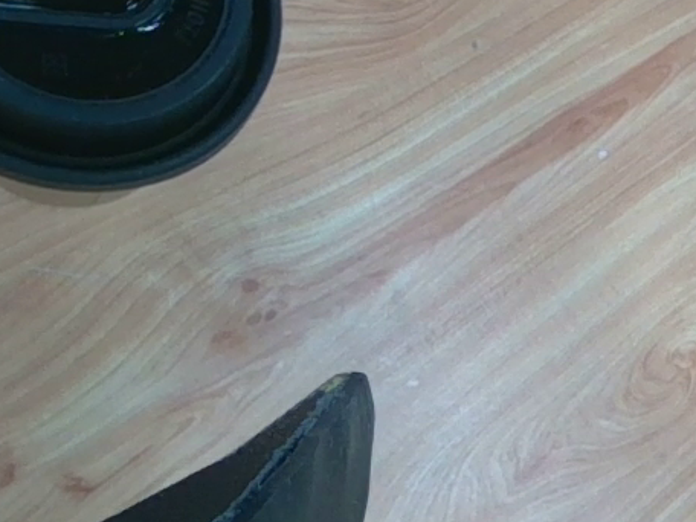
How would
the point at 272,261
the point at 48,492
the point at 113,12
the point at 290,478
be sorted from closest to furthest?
the point at 290,478
the point at 113,12
the point at 48,492
the point at 272,261

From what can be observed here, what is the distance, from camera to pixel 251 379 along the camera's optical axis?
328 millimetres

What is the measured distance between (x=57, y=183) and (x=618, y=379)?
221mm

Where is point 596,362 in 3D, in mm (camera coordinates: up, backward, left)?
(-38, -364, -94)

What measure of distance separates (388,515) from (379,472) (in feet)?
0.048

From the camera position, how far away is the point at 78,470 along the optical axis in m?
0.311

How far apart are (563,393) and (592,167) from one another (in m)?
0.089

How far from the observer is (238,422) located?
0.325m

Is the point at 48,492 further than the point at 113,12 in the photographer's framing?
Yes

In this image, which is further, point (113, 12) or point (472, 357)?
point (472, 357)

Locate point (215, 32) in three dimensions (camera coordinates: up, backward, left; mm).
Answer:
(52, -235, 28)

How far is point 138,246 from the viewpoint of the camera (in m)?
0.326

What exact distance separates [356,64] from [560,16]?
0.089 m

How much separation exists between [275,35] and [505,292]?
0.147m

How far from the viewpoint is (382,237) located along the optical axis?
1.142 ft

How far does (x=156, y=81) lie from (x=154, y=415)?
12.4 centimetres

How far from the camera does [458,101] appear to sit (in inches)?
14.37

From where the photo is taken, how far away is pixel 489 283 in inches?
14.04

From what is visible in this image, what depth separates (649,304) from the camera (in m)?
0.375

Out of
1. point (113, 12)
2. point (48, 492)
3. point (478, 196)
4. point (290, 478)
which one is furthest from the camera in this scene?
point (478, 196)

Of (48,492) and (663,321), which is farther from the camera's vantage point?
(663,321)

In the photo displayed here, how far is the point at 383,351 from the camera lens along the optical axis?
342mm

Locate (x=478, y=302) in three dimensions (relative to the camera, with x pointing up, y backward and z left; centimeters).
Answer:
(-1.5, -35.4, -4.8)
